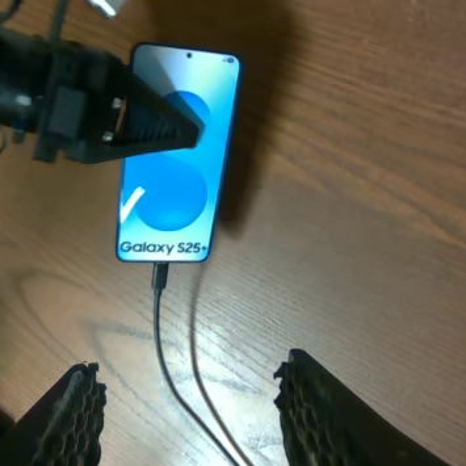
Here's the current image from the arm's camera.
| the phone located at 171,179 camera distance | 0.314 meters. |
| side shift to align with the phone located at 171,179 | 0.004 meters to the left. |
